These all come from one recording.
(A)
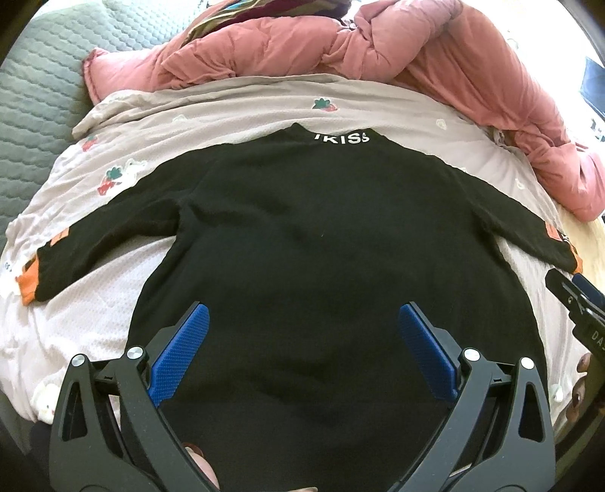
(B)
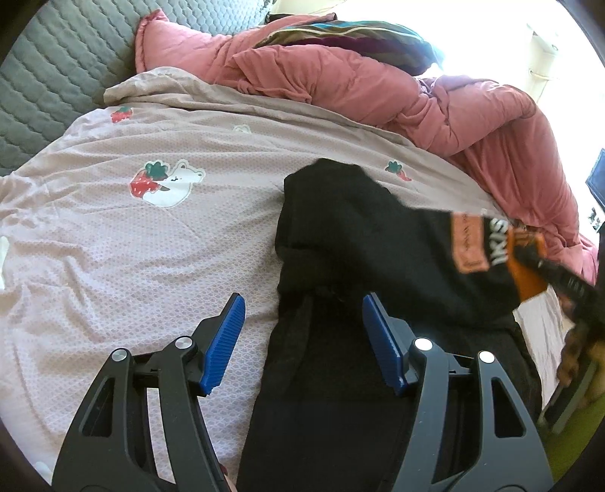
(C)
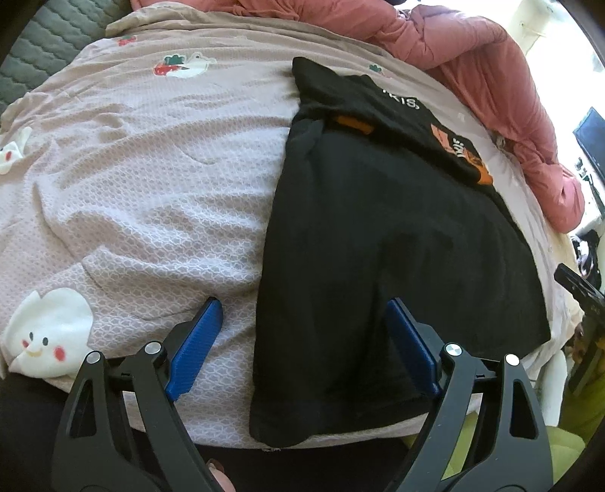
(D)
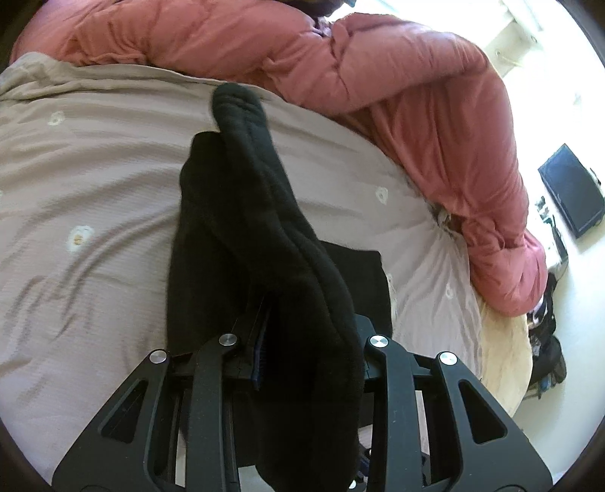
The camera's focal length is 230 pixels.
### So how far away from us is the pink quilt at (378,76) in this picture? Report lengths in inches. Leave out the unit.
12.3

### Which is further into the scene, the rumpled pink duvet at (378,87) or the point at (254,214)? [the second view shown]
rumpled pink duvet at (378,87)

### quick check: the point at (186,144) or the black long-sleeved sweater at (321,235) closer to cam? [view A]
black long-sleeved sweater at (321,235)

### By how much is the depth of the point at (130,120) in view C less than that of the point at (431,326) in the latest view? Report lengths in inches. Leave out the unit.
6.7

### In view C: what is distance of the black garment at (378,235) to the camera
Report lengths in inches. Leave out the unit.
5.8

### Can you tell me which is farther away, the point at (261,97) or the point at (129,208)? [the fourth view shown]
point at (261,97)

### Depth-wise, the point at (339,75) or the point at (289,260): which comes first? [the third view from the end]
point at (289,260)

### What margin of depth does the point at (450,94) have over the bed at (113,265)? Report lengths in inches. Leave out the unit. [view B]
11.1

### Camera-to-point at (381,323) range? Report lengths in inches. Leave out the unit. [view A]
6.9

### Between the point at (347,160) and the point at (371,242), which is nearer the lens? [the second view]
point at (371,242)

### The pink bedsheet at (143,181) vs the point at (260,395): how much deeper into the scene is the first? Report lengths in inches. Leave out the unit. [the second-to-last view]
1.6

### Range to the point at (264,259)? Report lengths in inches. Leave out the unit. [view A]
8.2

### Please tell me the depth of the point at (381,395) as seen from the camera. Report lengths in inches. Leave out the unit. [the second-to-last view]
4.0

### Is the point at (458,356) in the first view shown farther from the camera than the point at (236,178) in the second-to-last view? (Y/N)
N

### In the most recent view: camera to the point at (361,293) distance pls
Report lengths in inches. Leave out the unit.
9.8

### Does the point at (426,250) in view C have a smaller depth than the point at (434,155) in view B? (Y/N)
Y

